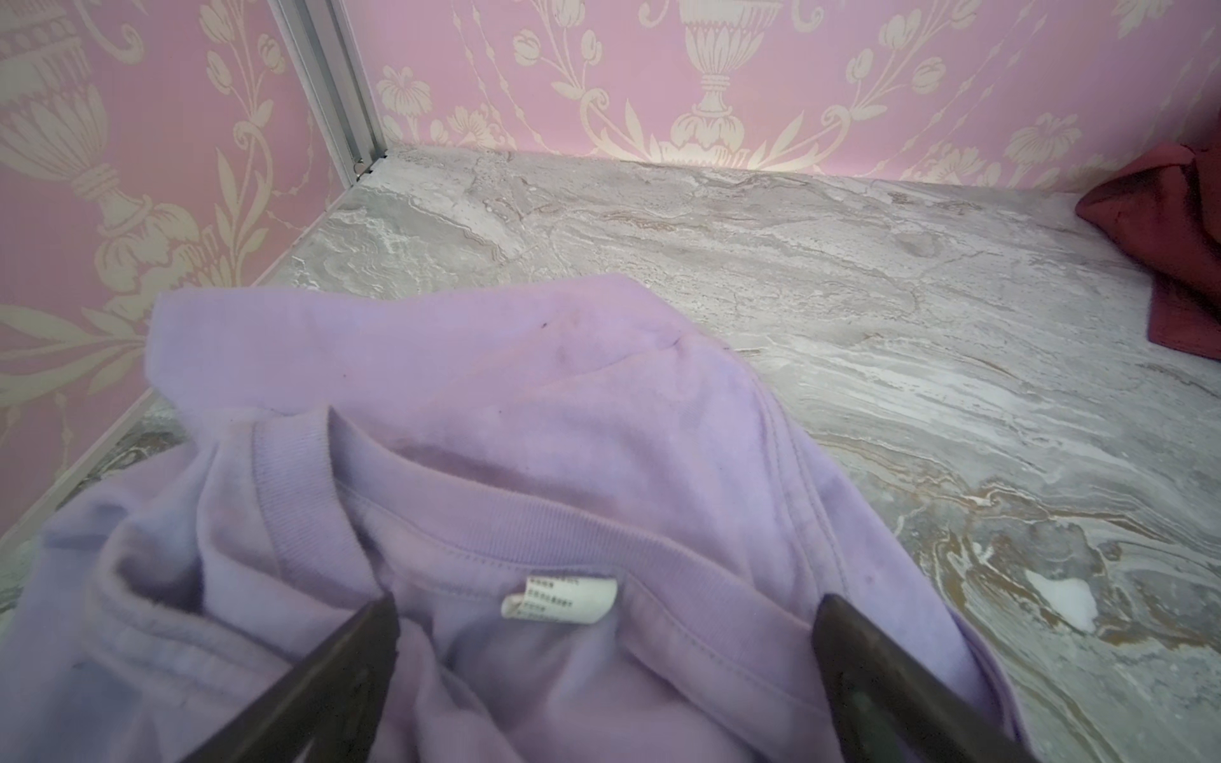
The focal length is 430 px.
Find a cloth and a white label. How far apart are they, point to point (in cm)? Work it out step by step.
Cloth: pixel (315, 512), depth ≈ 12.1 cm
White label: pixel (557, 599), depth ≈ 10.7 cm
Gap across the image ≈ 7.2 cm
Depth gap = 12.1 - 10.7 = 1.4 cm
Straight-line distance = √(gap across the image² + depth gap²) = √(7.2² + 1.4²) = 7.3 cm
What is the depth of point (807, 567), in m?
0.126
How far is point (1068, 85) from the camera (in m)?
0.333
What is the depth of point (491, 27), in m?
0.348
